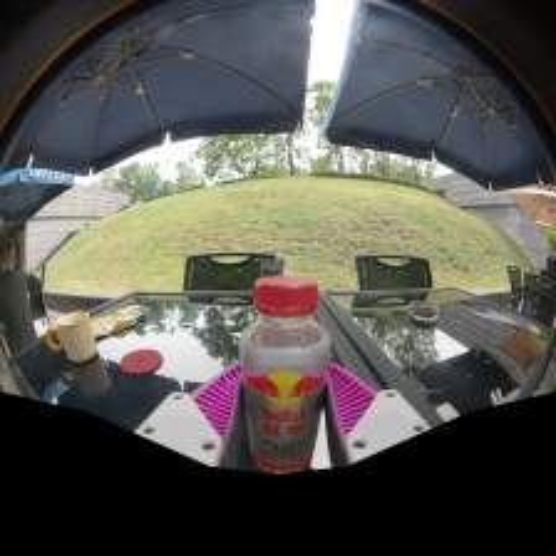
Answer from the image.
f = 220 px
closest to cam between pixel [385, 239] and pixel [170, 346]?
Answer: pixel [170, 346]
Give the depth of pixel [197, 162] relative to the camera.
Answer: 4.43 m
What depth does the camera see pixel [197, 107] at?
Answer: 1.35 m
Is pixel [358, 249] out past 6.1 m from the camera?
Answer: no
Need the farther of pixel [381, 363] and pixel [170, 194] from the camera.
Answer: pixel [170, 194]
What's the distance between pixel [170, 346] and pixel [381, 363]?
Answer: 0.40 m
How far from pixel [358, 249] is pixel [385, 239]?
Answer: 0.70 m
